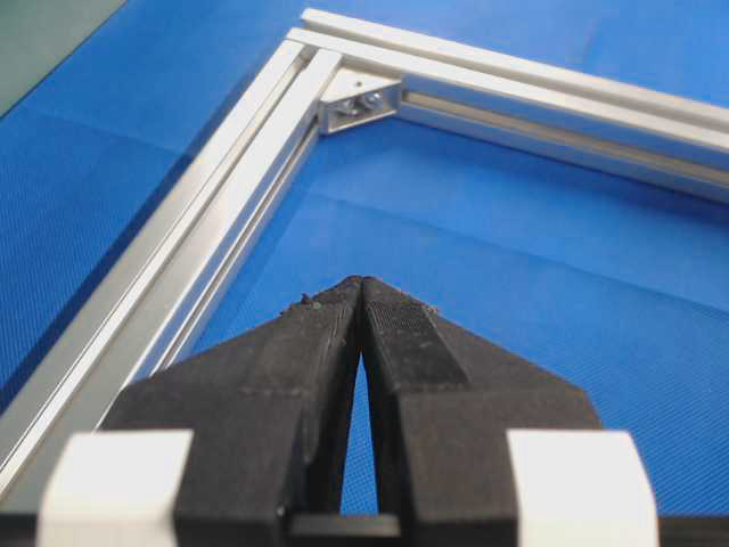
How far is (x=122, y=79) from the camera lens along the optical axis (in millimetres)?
362

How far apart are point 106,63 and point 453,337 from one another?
325 millimetres

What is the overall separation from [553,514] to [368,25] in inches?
12.98

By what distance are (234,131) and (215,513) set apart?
0.848ft

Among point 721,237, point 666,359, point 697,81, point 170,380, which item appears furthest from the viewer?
point 697,81

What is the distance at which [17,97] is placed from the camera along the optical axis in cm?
35.0

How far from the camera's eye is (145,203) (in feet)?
1.01

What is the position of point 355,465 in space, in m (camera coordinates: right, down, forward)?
(0.001, 0.063, 0.232)

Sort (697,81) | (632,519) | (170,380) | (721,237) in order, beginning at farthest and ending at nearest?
(697,81) > (721,237) > (170,380) > (632,519)

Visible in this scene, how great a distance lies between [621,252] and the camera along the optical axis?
0.30 metres

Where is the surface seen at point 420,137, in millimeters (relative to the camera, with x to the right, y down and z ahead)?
(33, -62, 343)

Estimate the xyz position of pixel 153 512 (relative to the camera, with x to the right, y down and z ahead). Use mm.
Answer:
(-17, 20, 61)

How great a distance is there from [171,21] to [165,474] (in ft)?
1.24

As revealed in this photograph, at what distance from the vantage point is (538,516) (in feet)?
0.20

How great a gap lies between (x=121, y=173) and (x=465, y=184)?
15.2cm

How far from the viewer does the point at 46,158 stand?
323 millimetres

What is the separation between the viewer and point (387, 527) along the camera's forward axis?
0.07 meters

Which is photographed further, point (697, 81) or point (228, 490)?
point (697, 81)

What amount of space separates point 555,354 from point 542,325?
1.4 centimetres

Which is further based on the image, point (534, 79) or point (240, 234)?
point (534, 79)

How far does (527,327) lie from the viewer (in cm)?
27.4

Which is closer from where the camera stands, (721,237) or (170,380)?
(170,380)

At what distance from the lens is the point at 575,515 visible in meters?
0.06
